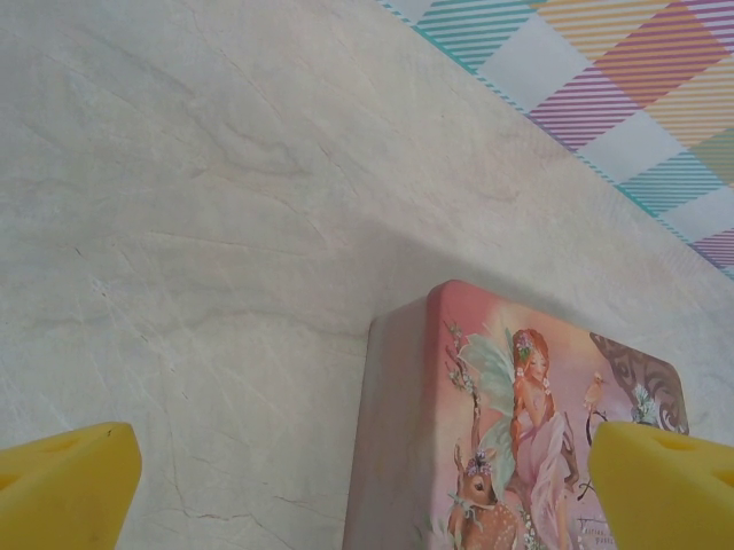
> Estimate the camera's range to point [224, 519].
Roughly 24.3 centimetres from the viewpoint.
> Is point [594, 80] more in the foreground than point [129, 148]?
no
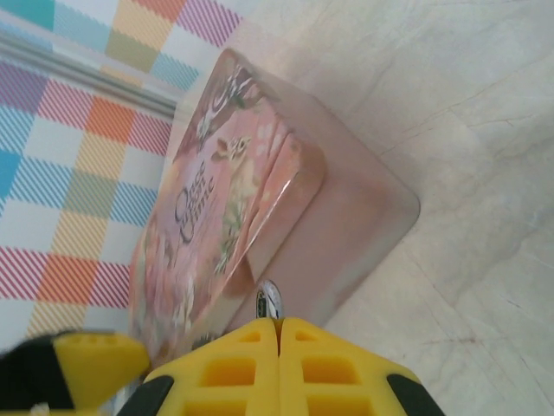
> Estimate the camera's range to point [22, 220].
Roughly 62.7 centimetres from the viewpoint.
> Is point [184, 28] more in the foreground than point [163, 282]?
no
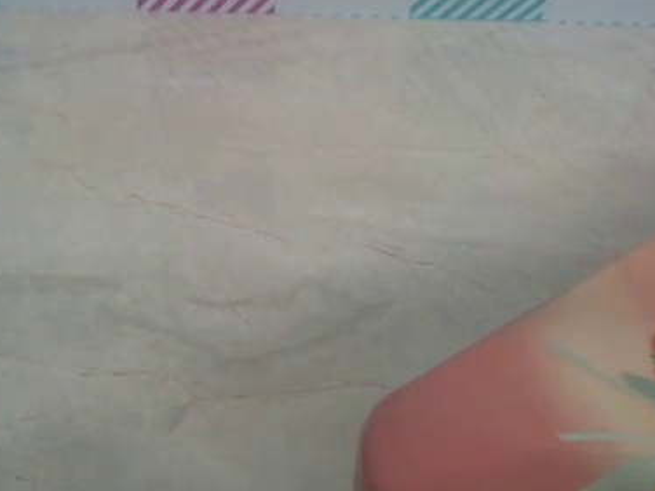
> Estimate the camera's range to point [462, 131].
Roughly 33.5 centimetres from the viewpoint.
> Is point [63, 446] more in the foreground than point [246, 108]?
yes
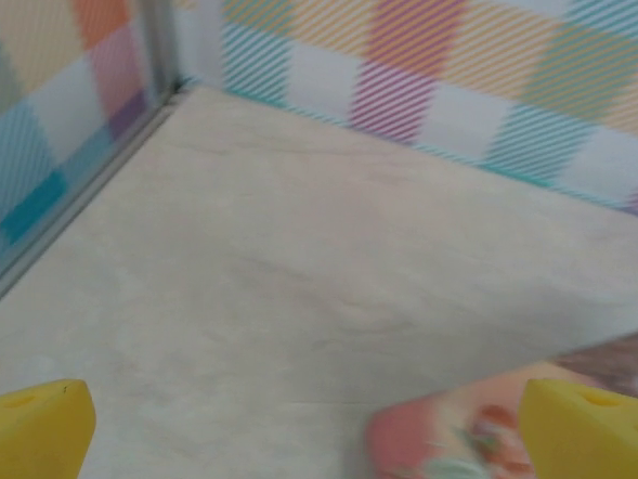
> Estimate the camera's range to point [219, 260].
Roughly 38.5 centimetres from the viewpoint.
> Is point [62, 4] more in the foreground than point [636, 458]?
no
